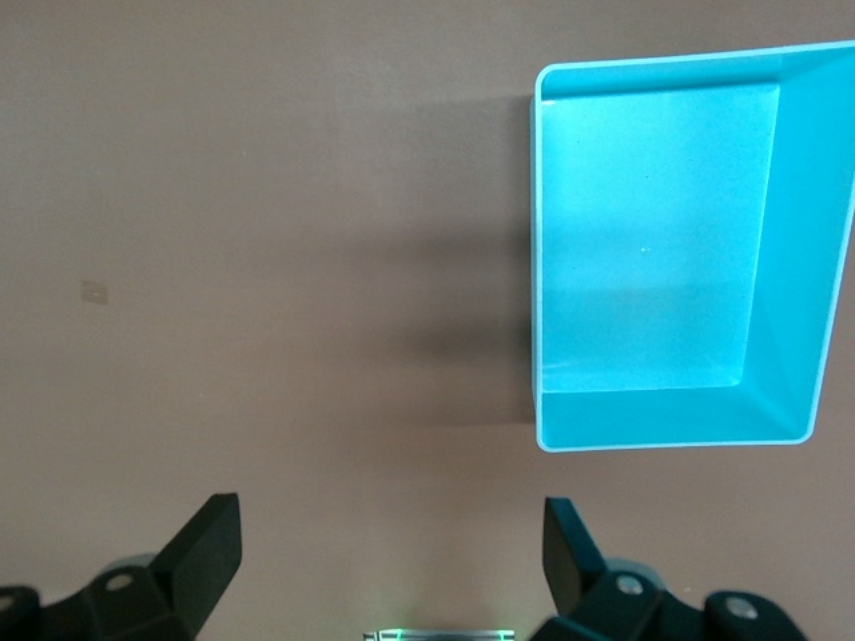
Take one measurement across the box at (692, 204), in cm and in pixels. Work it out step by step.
True span ≈ 32.6 cm
Edges: (692, 56), (692, 445)
Span in the image = 445 − 56 = 389 px
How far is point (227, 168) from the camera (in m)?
0.50
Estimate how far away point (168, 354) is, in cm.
56.0
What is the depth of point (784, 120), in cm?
45.5
